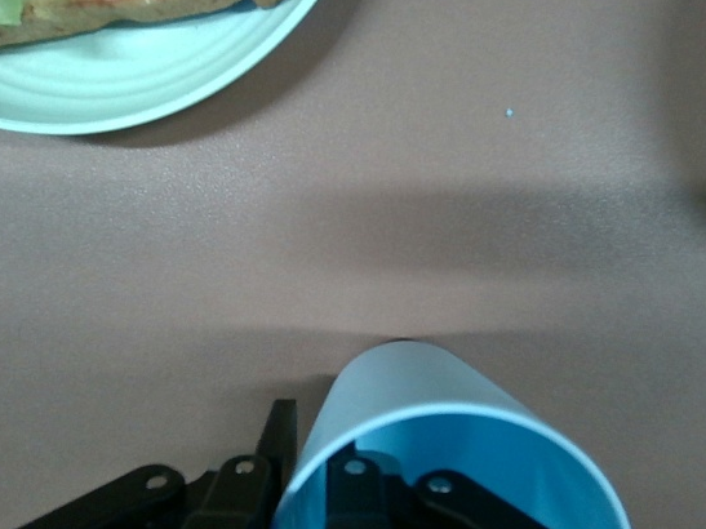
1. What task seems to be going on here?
The gripper seems to be picking up or putting down a cup.
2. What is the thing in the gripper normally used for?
Holding drinks
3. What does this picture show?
A black gripper holds a light-blue cup over a grey-brown surface, with part of a pale turquoise plate holding some food at the top left.
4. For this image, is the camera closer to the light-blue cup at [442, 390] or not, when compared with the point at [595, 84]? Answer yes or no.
yes
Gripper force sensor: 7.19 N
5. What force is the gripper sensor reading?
7.19 N
